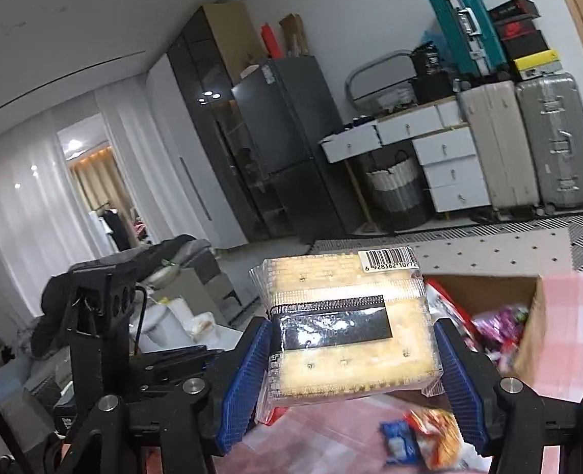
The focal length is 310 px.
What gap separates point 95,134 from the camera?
131.09 inches

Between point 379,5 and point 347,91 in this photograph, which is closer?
point 379,5

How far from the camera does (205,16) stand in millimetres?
2083

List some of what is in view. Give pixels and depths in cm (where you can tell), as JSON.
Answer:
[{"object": "clear-wrapped cracker pack", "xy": [347, 328]}, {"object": "box", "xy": [531, 328], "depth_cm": 21.6}]

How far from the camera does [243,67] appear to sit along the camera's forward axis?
224.0cm

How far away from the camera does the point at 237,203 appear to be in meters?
2.957

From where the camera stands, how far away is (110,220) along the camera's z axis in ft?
12.375

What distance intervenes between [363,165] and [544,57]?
137.7 centimetres

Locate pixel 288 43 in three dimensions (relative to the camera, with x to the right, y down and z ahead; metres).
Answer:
(-0.089, -1.505, 2.121)

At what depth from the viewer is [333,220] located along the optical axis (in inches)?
86.70

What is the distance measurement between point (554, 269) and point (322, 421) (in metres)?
1.161

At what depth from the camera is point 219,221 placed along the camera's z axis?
127.97 inches

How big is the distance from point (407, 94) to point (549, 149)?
92.3 cm

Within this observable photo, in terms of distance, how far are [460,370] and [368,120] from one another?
189.9cm

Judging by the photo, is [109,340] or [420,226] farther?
[420,226]

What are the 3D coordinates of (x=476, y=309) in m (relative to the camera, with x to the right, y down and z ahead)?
(0.250, 0.100, 0.366)

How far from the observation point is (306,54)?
2.083 m

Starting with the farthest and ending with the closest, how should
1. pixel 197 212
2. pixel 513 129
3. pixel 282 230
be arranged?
pixel 197 212 → pixel 282 230 → pixel 513 129
